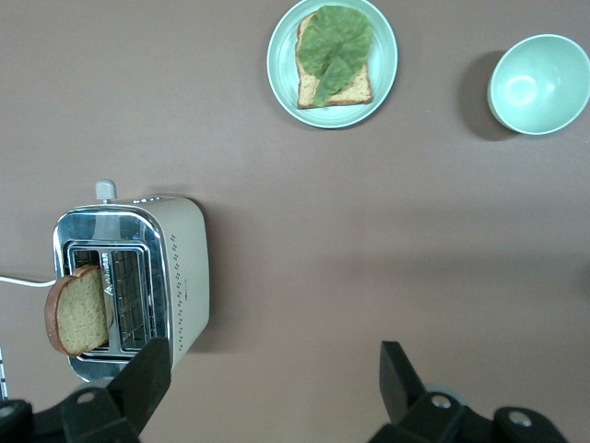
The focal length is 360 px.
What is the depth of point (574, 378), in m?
0.612
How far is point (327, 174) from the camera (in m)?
0.593
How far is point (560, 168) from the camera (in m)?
0.562
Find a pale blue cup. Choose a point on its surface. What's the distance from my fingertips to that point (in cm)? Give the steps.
Where the fingertips would meet: pixel (275, 360), depth ≈ 16.4 cm
Pale blue cup: pixel (539, 82), depth ≈ 53.5 cm
Forward = object depth − fingertip depth = 53.5 − 16.4 = 37.1 cm
Right of the fingertips ≈ 37.6 cm
Down from the fingertips ≈ -27.8 cm
Distance = √(forward² + right² + down²) = √(37.1² + 37.6² + (-27.8)²) = 59.7 cm
